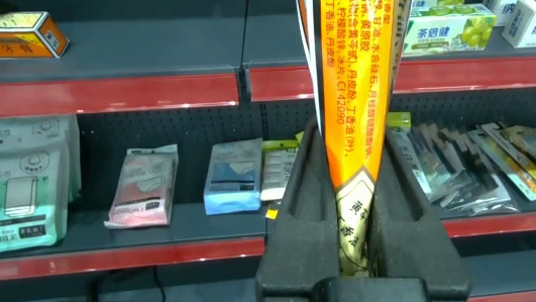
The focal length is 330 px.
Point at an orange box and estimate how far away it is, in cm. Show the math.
Position in the image: (29, 37)
Endpoints: (31, 12), (31, 57)
Apparent span = 57 − 12 = 45 px
Physical span ≈ 5.4 cm
Distance from the camera = focal length × physical span / apparent span = 330 × 5.4 / 45 = 39.6 cm
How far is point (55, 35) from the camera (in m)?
0.424
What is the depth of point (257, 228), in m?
0.723
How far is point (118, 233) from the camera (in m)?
0.717
